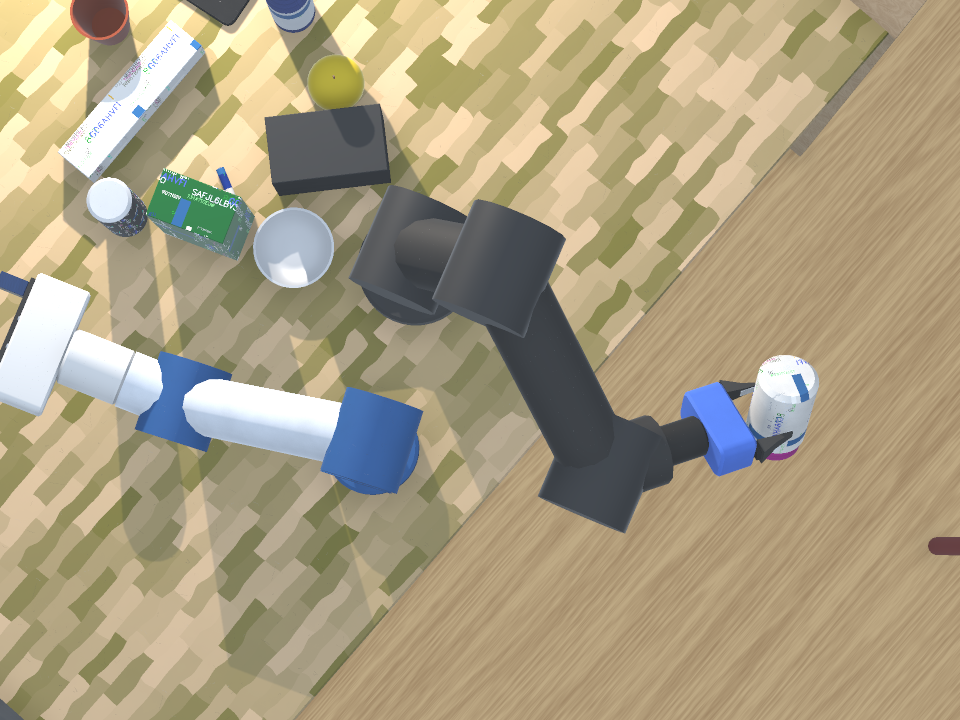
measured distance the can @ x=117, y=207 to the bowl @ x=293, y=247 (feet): 0.8
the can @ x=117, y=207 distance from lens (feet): 8.8
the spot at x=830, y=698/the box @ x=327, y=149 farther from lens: spot at x=830, y=698
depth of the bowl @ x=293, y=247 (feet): 9.2
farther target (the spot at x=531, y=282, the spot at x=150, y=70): spot at x=150, y=70
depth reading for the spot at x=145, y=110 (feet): 9.2
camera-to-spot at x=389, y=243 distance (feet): 8.5
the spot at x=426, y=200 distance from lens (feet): 8.5
